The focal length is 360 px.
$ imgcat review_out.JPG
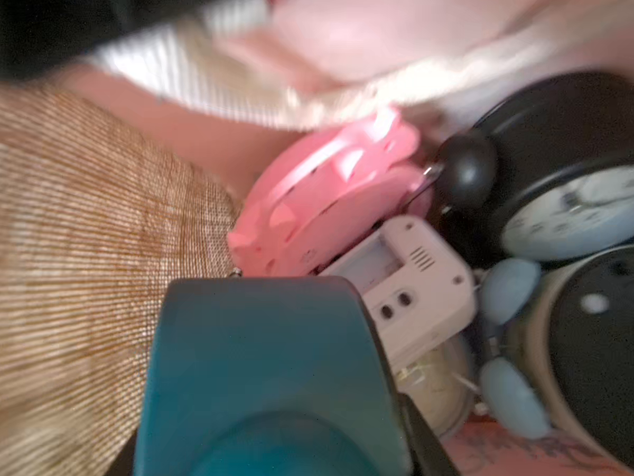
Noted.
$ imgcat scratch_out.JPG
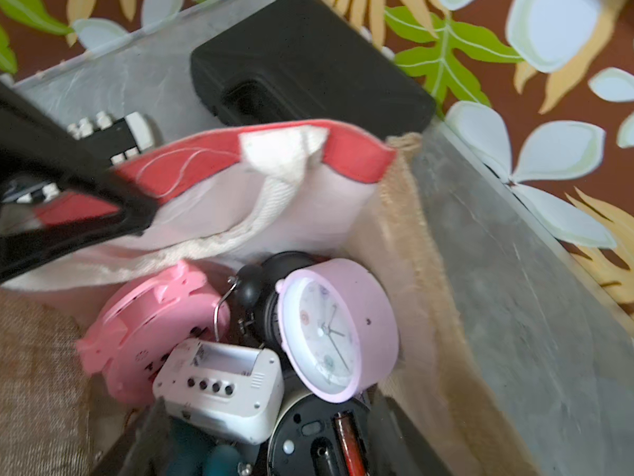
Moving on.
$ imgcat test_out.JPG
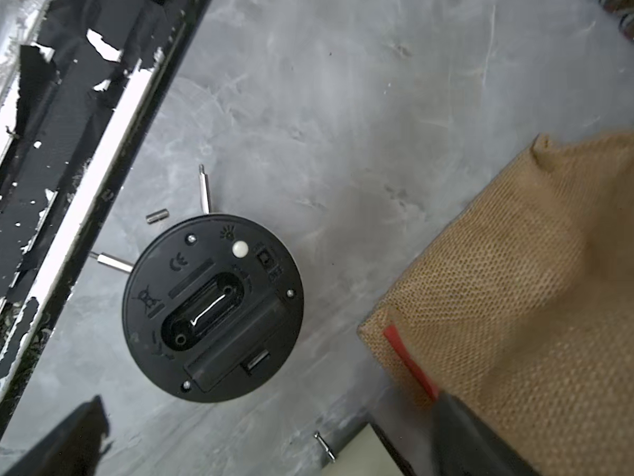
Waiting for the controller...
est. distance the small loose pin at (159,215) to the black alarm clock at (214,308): 6.4 centimeters
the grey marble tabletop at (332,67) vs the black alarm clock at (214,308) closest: the black alarm clock
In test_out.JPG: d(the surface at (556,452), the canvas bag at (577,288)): 8.5 centimeters
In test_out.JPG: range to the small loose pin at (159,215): 19.2 centimeters
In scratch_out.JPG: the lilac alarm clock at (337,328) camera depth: 24.7 centimeters
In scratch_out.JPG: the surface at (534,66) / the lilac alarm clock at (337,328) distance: 34.9 centimeters
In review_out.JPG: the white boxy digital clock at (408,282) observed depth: 17.7 centimeters
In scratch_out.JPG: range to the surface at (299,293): 26.1 centimeters
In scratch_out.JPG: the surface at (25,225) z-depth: 12.8 centimeters
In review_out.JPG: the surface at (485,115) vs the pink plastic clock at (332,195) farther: the surface at (485,115)
